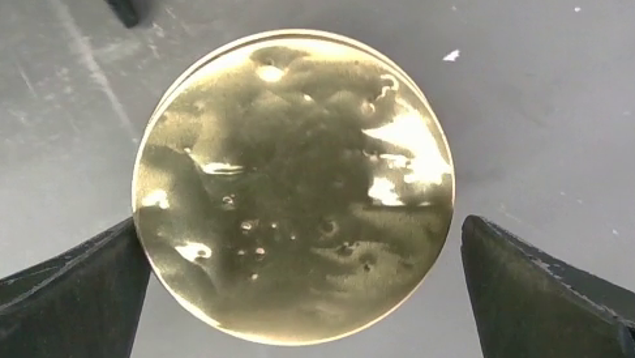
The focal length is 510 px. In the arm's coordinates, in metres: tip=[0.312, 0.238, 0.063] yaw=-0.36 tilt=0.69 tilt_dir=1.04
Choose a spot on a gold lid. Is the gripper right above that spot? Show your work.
Gold lid: at (292, 180)
Going straight down, the gripper lands at: (307, 227)
Gap right in the picture ~ -0.007 m
Gap up in the picture ~ 0.019 m
Picture right, in the arm's axes = (cos(yaw), sin(yaw)) = (cos(-0.36), sin(-0.36)) = (0.936, -0.352)
Picture up, in the arm's axes = (-sin(yaw), cos(yaw)) = (0.352, 0.936)
Move = gap right * picture right + gap up * picture up = -0.007 * (0.936, -0.352) + 0.019 * (0.352, 0.936) = (0.000, 0.020) m
New position = tip + move = (0.312, 0.238) + (0.000, 0.020) = (0.312, 0.258) m
Length of the move = sqrt(0.000**2 + 0.020**2) = 0.02000 m
Lined up (within 0.02 m)? 0.02000 >= 0.02, so no
